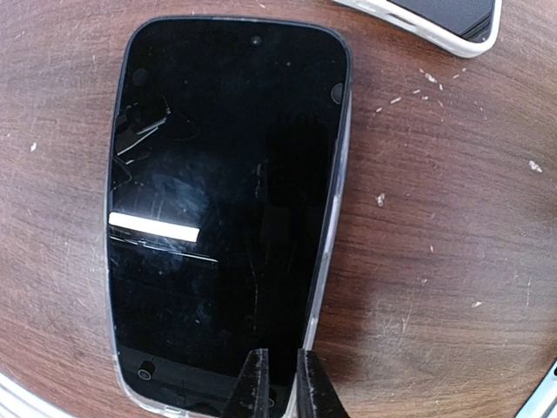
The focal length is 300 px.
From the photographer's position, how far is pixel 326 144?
9.1cm

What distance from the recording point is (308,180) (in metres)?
0.092

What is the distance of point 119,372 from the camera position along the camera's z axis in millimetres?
99

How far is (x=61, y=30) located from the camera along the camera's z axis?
0.308 feet

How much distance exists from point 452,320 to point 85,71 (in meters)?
0.184

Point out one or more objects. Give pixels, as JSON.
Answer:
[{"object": "clear case", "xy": [338, 173]}]

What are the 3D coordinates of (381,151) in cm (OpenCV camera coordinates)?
(3.4, -1.9, 9.6)

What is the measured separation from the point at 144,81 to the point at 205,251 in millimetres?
63

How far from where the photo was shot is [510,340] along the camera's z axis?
0.334 ft

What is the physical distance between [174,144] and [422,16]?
9.8cm

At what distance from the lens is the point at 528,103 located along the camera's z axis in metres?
0.091

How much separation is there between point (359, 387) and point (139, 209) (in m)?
0.111

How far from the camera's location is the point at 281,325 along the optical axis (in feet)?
0.319

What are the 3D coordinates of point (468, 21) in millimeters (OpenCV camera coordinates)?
(69, -69, 80)

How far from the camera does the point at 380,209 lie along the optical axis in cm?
9.8
